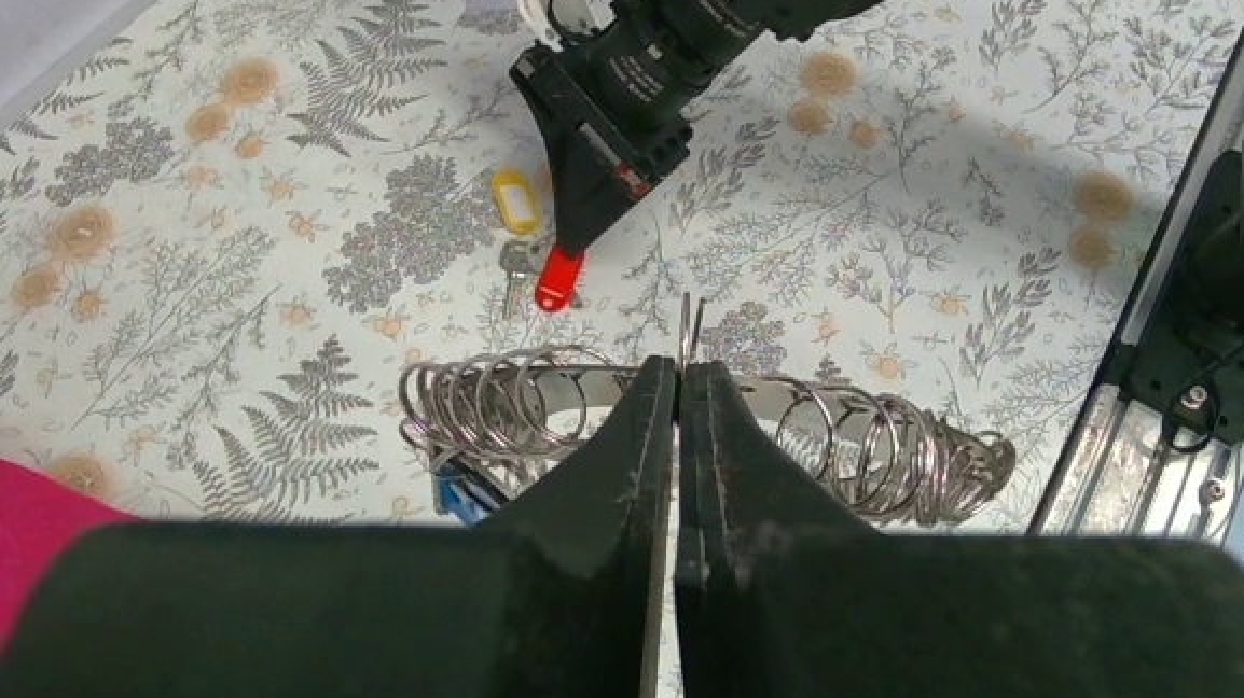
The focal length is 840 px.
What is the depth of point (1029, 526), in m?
0.463
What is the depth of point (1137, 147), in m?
0.571
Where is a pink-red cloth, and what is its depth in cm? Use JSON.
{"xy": [46, 518], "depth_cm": 44.4}
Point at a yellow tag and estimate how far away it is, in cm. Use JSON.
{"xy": [514, 197], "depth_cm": 54.4}
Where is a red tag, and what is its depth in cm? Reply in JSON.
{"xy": [563, 270], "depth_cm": 50.9}
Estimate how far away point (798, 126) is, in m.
0.575
